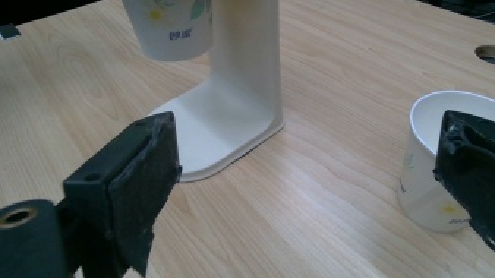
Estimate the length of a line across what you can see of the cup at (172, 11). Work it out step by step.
Real span ≈ 5.3 cm
Opposite edges: (128, 17), (211, 7)
Span in the image = √((211 - 128)² + (17 - 7)²) = 84 px
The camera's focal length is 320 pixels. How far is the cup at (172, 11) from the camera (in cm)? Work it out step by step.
Distance from the camera = focal length × real span / span in the image = 320 × 5.3 / 84 = 20.2 cm
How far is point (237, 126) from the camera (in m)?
0.296
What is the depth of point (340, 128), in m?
0.307
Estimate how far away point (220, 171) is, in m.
0.271
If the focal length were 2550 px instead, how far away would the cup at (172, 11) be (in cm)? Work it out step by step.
Distance from the camera = focal length × real span / span in the image = 2550 × 5.3 / 84 = 160.9 cm
